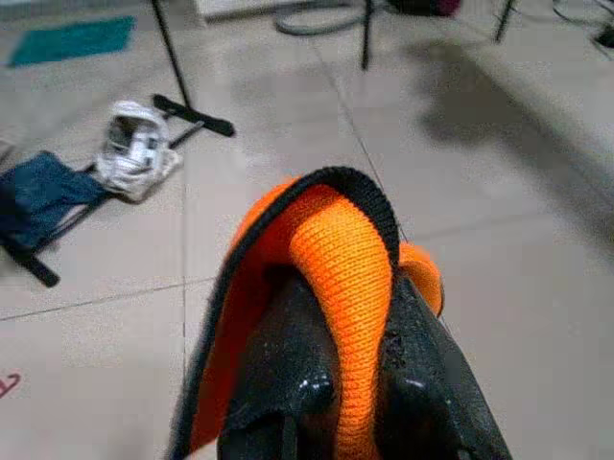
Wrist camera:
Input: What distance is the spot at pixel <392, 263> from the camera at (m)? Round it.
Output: Close to 0.07 metres.
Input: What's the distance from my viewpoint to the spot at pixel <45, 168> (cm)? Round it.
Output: I'd say 107 centimetres.
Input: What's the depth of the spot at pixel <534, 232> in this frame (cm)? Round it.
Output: It's about 91 centimetres away.
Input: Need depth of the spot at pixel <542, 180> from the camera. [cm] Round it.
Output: Depth: 101 centimetres.
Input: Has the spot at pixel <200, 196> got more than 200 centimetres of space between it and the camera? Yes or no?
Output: No
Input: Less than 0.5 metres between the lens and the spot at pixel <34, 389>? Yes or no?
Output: No
